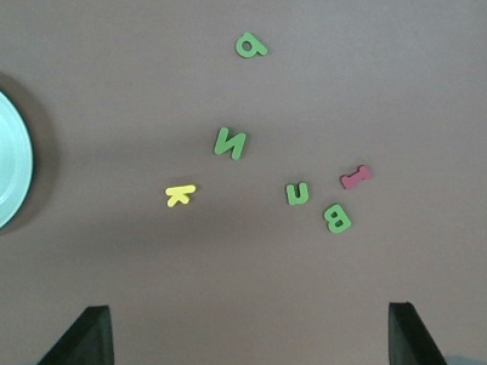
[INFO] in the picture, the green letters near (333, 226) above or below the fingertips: above
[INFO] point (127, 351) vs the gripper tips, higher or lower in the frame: lower
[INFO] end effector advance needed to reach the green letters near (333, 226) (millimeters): 371
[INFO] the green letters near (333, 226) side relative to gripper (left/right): right
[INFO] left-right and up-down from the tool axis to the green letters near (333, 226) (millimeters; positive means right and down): [74, 83]
